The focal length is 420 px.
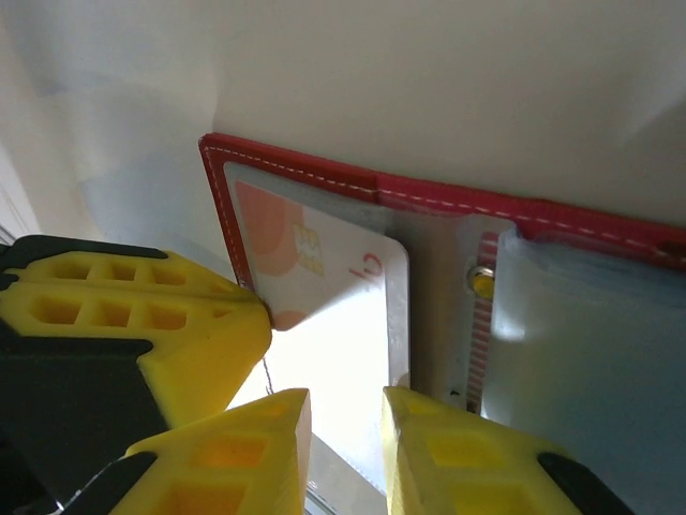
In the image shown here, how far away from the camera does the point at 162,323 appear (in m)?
0.109

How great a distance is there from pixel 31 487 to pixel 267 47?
4.88 inches

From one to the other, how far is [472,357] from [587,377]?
0.066ft

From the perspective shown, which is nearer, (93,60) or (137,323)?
(137,323)

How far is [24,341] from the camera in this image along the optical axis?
8.6 cm

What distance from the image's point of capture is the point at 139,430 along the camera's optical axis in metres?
0.099

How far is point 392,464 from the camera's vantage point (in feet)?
0.254

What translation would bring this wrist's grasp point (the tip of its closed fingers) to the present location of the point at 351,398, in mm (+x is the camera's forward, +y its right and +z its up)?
(17, 1, -4)

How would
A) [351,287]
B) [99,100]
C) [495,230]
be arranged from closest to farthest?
[495,230] < [351,287] < [99,100]

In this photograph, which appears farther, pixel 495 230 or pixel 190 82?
pixel 190 82

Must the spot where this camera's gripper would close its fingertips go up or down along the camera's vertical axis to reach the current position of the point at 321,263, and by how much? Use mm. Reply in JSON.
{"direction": "up", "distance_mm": 32}

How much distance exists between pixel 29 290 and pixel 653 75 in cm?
12.6

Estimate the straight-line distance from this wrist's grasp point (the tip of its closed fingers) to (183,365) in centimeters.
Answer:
3.9

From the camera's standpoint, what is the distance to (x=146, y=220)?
6.61 inches

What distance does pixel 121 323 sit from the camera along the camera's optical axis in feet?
0.347

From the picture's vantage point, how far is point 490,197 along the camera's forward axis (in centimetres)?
6.4

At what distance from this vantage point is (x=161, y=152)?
131 mm

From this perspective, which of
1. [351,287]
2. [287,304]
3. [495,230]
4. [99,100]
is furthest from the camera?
[99,100]

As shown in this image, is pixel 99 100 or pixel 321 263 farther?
pixel 99 100

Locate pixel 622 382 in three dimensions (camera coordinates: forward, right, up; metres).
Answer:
(0.059, 0.040, -0.018)

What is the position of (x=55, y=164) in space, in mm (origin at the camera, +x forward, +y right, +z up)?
(211, -145, 47)

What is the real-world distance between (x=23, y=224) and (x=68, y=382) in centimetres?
34.9

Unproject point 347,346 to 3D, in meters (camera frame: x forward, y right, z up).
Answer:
(0.097, 0.002, -0.020)

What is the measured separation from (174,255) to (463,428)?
0.324 feet

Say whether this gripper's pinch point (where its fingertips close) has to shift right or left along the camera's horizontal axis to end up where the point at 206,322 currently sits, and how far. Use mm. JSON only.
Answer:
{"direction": "left", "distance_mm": 36}

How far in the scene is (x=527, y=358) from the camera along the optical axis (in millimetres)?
67

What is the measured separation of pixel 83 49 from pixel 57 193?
0.136 meters
